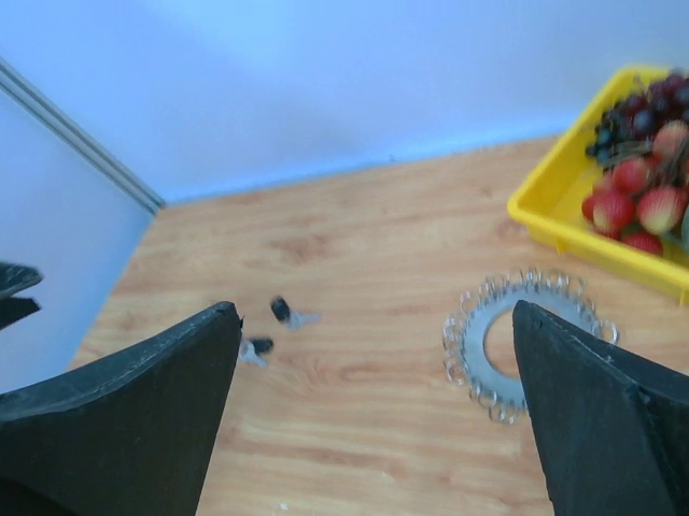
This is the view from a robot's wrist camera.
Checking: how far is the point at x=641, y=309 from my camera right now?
From where the picture was taken, the point at x=641, y=309 is about 421 mm away.

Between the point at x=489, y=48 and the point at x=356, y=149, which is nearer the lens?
The nearer to the camera, of the point at x=356, y=149 and the point at x=489, y=48, is the point at x=489, y=48.

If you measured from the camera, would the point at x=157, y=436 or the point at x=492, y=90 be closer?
Checking the point at x=157, y=436 against the point at x=492, y=90, the one with less depth is the point at x=157, y=436.

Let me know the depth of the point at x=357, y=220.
The point at x=357, y=220 is at a depth of 687 mm.

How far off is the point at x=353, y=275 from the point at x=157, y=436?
The vector from the point at x=157, y=436 to the point at x=353, y=275 has a length of 531 mm.

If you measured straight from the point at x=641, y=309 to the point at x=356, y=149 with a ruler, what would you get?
The straight-line distance between the point at x=641, y=309 and the point at x=356, y=149 is 482 mm.

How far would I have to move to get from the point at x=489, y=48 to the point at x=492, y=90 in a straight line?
The point at x=489, y=48 and the point at x=492, y=90 sit about 61 mm from each other.

